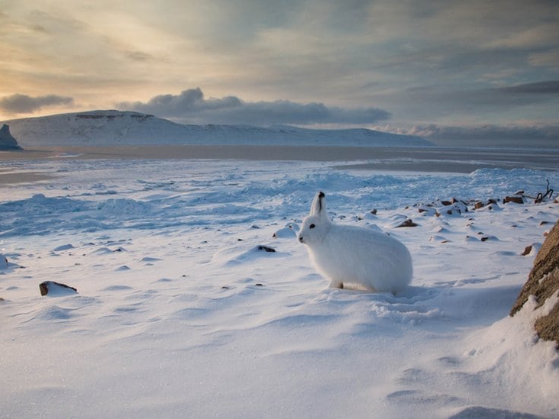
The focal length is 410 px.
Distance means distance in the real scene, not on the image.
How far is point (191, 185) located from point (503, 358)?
17.1 metres

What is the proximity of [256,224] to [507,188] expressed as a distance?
11.6m

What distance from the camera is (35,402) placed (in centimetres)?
184

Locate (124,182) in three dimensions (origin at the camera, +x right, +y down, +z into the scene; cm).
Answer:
(-727, -125, 1899)

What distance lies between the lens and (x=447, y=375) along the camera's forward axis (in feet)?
6.63

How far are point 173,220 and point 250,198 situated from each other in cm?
448

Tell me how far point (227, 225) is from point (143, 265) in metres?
4.23

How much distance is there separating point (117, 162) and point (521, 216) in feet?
97.1

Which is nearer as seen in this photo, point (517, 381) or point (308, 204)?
point (517, 381)

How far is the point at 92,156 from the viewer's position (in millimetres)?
40966

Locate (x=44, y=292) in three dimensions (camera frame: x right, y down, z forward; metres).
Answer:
(-2.38, 0.84, 4.09)

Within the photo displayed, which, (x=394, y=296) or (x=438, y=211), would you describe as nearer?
(x=394, y=296)

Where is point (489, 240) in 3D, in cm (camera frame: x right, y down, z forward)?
(297, 43, 600)

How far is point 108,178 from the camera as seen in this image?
20520 millimetres

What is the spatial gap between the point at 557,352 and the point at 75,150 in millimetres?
66832

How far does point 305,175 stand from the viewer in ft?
68.2

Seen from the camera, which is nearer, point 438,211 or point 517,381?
point 517,381

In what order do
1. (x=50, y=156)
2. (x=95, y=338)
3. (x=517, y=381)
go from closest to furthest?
(x=517, y=381)
(x=95, y=338)
(x=50, y=156)

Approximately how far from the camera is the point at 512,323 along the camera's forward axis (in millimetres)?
2302

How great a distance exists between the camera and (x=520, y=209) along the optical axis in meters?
9.13

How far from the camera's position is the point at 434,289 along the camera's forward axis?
3.62 m

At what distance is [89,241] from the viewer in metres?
8.52

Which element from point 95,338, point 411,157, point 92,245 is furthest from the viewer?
point 411,157
